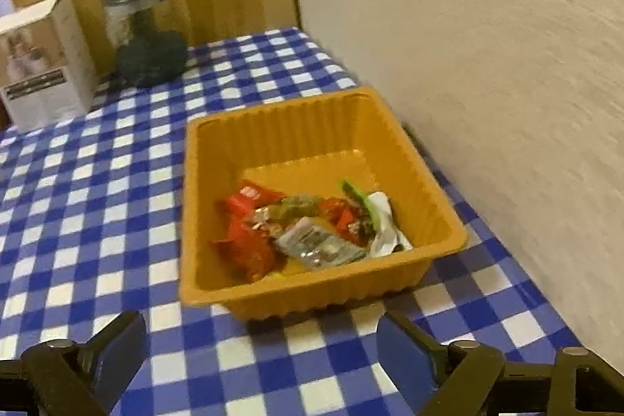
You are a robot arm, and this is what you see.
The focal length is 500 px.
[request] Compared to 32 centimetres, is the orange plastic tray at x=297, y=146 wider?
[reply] No.
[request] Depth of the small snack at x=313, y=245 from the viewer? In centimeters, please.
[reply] About 41.7 centimetres from the camera.
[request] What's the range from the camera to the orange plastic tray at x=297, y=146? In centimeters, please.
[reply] I'd estimate 55.4 centimetres.
